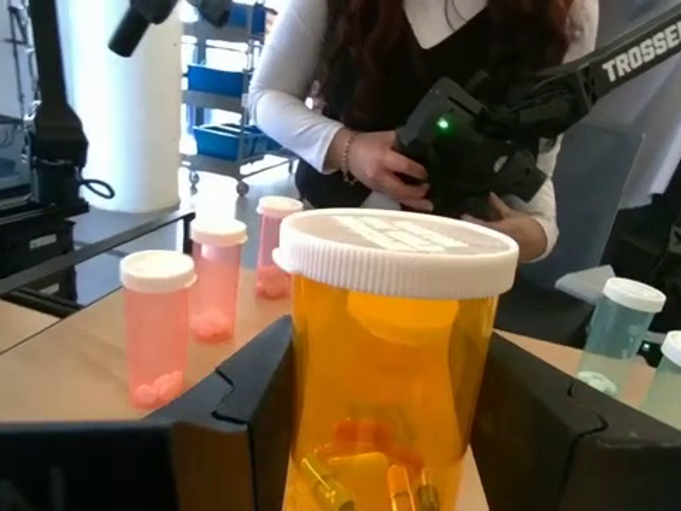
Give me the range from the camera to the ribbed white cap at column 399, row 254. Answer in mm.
The depth is 72 millimeters.
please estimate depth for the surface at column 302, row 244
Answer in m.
Its depth is about 0.080 meters.
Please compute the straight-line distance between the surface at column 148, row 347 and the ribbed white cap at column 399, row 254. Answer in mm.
It's about 161 millimeters.
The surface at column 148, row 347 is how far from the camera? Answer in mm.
Approximately 198 millimeters.
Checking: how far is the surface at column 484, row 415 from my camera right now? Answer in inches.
The surface at column 484, row 415 sits about 3.3 inches away.
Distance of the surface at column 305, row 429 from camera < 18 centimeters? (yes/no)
Yes
